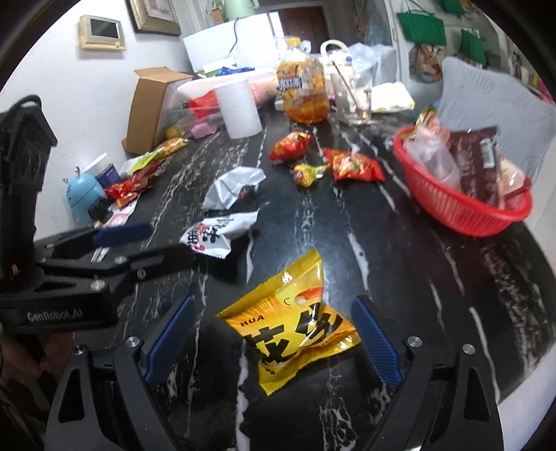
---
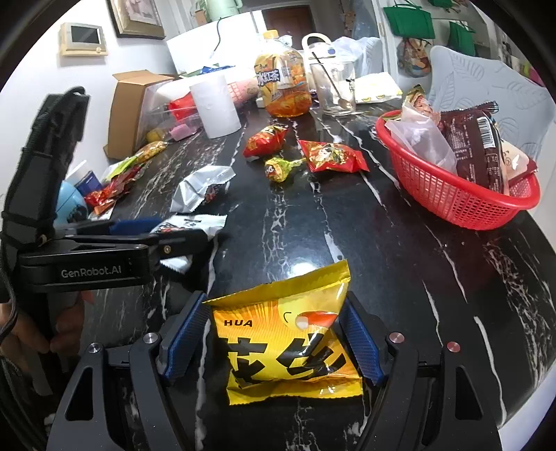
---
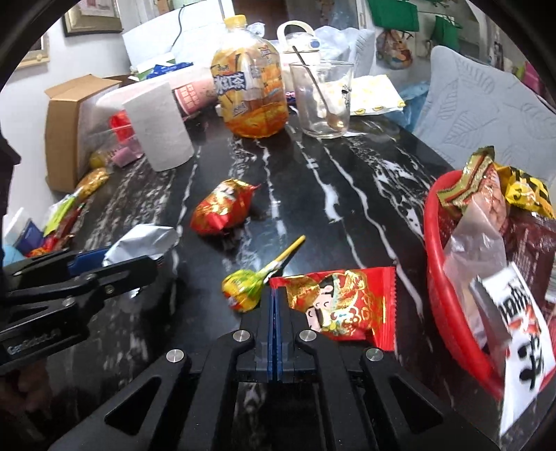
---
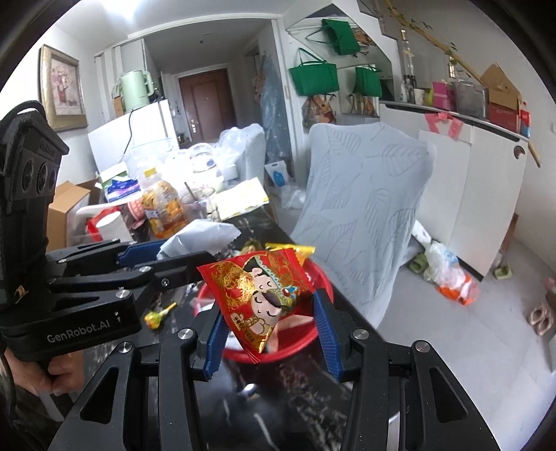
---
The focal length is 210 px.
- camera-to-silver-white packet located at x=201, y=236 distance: 14.0cm
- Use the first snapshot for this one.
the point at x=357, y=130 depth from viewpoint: 34.6cm
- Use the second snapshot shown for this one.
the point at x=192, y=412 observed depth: 9.0cm
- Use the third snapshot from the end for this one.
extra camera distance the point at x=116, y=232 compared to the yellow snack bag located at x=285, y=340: 7.5cm
